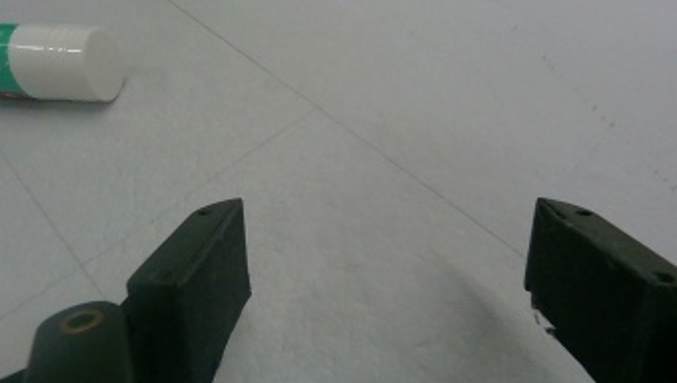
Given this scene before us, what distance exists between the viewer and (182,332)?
0.209 ft

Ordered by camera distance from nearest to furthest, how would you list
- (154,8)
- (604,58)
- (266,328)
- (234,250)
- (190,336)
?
(190,336) → (234,250) → (266,328) → (604,58) → (154,8)

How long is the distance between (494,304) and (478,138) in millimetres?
61

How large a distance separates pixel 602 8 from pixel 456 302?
168 millimetres

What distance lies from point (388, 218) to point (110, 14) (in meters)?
0.160

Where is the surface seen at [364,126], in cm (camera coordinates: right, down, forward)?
(0.9, -2.3, 15.5)

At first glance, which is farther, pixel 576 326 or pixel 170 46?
pixel 170 46

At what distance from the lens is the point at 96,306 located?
0.214ft

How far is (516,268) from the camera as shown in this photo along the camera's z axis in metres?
0.122

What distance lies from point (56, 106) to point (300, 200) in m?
0.102

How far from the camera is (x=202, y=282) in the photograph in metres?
0.070

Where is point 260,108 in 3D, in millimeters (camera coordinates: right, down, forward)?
(-28, -30, 160)

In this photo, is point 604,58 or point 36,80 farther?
point 604,58

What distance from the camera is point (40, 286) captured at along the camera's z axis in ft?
0.392

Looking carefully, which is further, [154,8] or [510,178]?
[154,8]

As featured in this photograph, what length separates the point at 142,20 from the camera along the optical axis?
0.194 metres

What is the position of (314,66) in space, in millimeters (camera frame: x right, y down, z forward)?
(-9, -50, 175)

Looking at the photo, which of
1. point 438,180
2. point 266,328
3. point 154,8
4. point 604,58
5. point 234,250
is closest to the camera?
point 234,250

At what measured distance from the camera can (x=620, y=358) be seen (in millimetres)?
68

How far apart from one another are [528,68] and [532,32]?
0.084 feet

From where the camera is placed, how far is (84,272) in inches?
4.81

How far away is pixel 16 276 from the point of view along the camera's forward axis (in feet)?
0.399

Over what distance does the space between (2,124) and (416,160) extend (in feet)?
0.483
